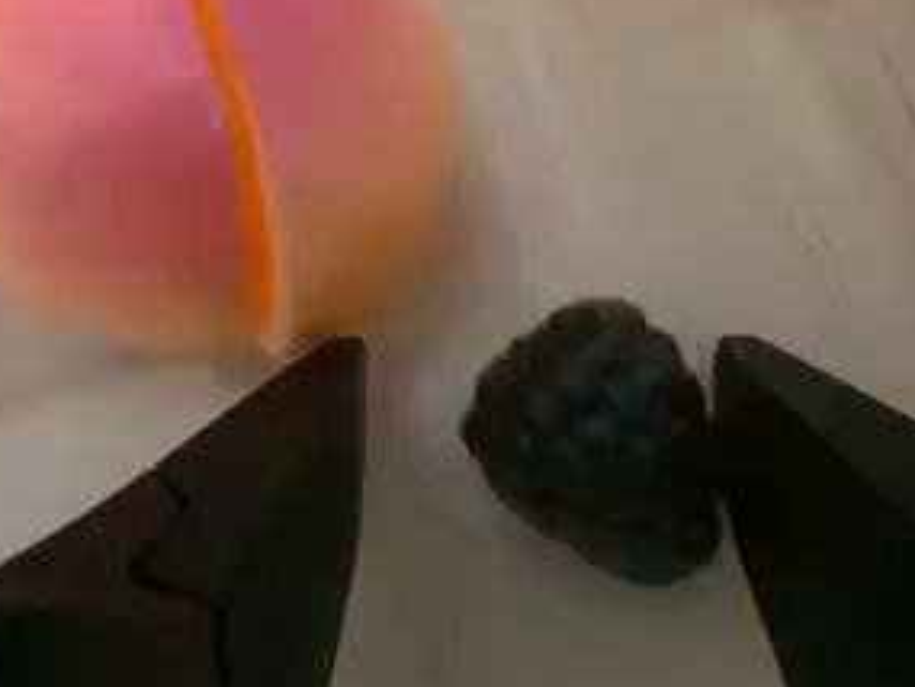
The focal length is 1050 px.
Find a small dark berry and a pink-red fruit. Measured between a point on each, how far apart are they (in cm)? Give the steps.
Small dark berry: pixel (598, 431), depth: about 9.7 cm
Pink-red fruit: pixel (162, 65), depth: about 8.3 cm
Difference across the image: about 4.9 cm
Depth difference = 9.7 - 8.3 = 1.4 cm
Distance = sqrt(difference across the image^2 + depth difference^2) = sqrt(4.9^2 + 1.4^2) = 5.1 cm
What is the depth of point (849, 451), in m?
0.079
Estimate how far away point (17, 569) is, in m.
0.061
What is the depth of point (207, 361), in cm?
11.7
